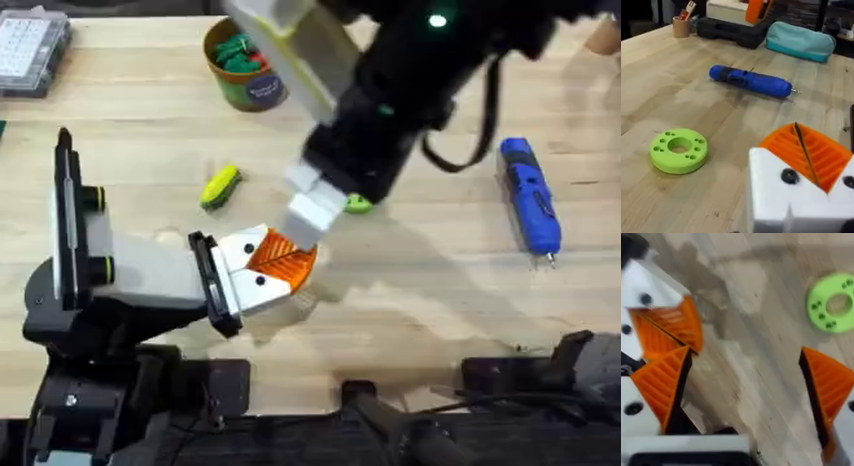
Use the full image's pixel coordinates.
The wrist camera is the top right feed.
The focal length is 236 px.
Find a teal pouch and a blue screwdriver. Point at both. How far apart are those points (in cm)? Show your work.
Teal pouch: at (799, 40), depth ≈ 80.5 cm
Blue screwdriver: at (752, 80), depth ≈ 55.4 cm
Offset across the image ≈ 25.1 cm
Depth offset = 80.5 − 55.4 = 25.1 cm
Straight-line distance = √(offset across the image² + depth offset²) = √(25.1² + 25.1²) = 35.5 cm
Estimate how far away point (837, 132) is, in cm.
48.4
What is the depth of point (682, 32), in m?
0.836
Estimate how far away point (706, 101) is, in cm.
51.9
